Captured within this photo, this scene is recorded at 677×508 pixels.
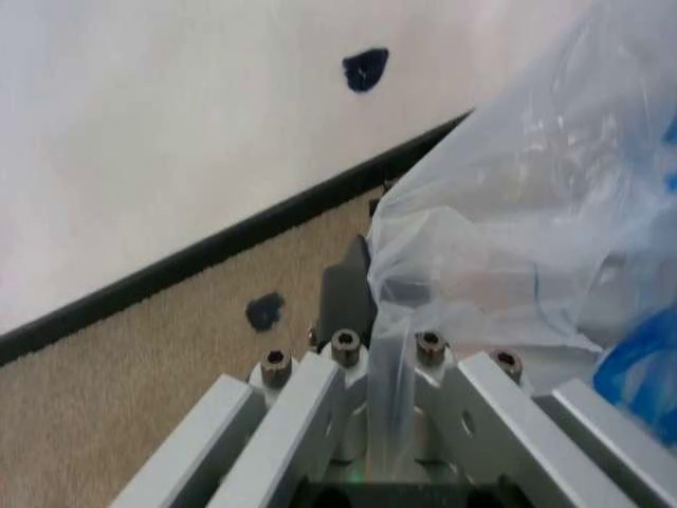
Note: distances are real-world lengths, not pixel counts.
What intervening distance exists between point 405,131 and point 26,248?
1.880ft

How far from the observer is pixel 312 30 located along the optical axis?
416 millimetres

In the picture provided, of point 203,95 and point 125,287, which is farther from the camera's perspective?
point 125,287

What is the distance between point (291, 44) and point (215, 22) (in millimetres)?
90

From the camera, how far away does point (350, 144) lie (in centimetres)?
54.5

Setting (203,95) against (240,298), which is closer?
(203,95)

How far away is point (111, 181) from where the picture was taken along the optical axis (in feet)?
1.476

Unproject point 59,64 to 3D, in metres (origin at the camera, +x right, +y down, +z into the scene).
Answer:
(-0.291, -0.152, 0.351)

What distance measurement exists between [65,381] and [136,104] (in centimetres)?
38.7

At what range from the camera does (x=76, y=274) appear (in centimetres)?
52.6

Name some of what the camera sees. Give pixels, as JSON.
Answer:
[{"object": "bag", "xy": [508, 212]}]

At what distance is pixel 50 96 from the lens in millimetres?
366

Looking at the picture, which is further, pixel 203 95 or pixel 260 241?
pixel 260 241

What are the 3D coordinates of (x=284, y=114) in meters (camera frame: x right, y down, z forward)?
(-0.075, -0.149, 0.473)

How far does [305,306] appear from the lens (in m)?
0.543

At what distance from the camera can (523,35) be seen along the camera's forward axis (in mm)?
523

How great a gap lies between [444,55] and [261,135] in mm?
281

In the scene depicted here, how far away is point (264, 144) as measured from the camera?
49.4 cm
